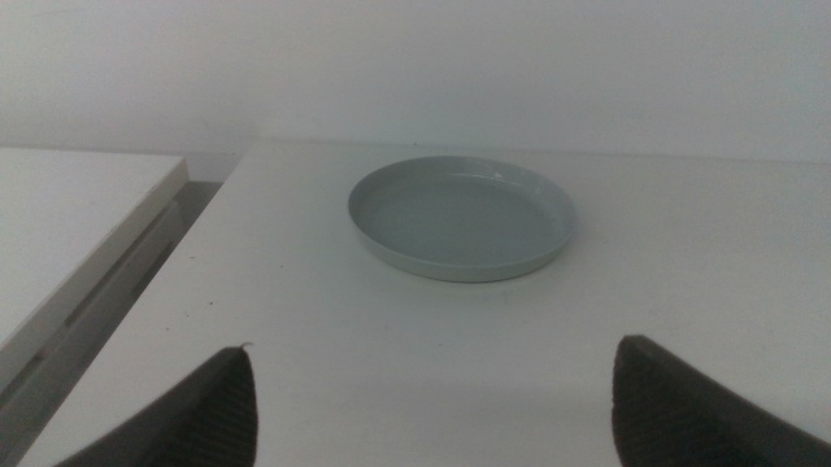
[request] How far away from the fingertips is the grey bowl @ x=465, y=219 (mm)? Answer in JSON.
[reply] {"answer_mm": 368}
